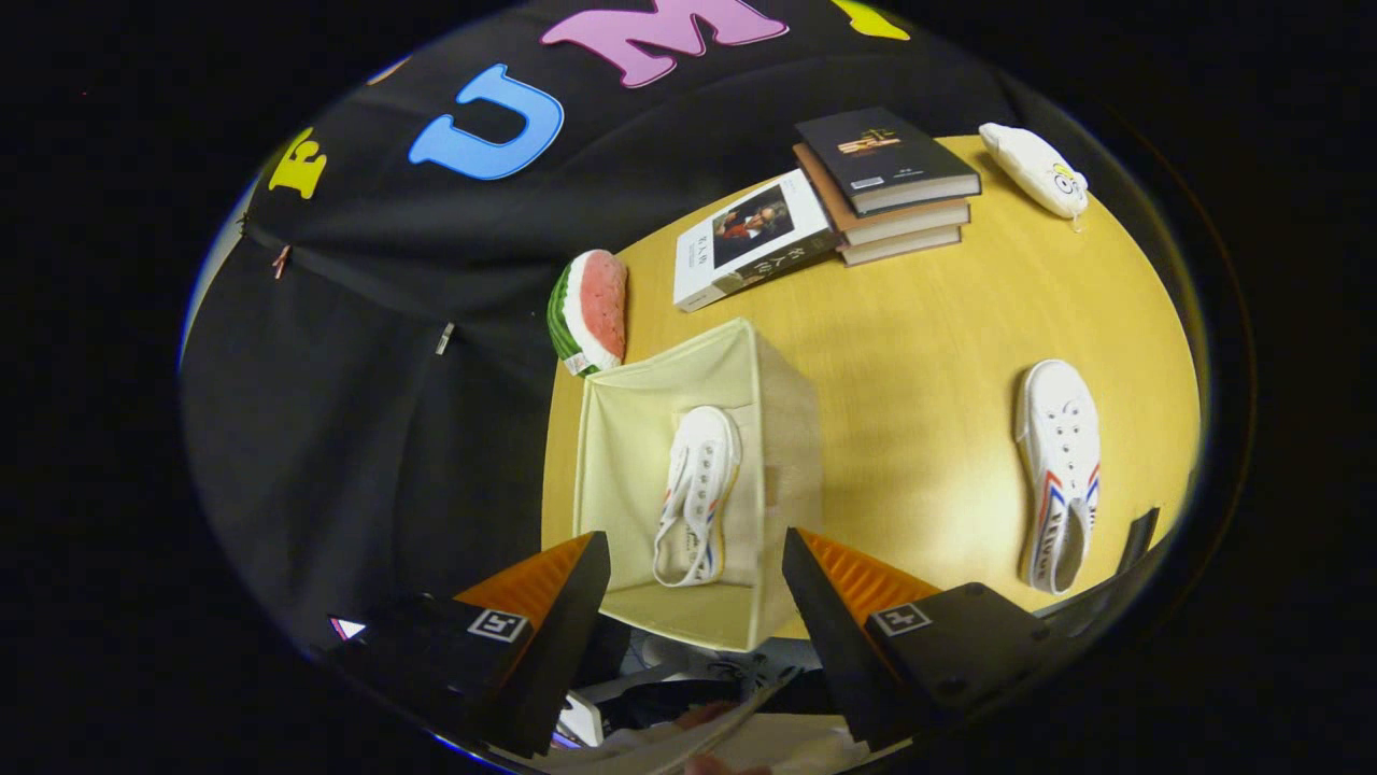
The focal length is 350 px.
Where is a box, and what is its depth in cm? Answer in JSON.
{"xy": [724, 369], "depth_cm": 32.9}
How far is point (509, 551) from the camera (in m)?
0.875
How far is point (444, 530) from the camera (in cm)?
77.9
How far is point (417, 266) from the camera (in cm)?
71.6
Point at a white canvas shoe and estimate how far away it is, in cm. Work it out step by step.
Location: (705, 453)
Edges: (666, 492), (724, 501)
Apparent size = sqrt((724 - 666)**2 + (501 - 492)**2) = 59 px
True size ~ 6.8 cm
Distance = focal length * true size / apparent size = 350 * 6.8 / 59 = 40.3 cm
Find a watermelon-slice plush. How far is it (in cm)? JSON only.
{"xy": [585, 315], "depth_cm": 56.3}
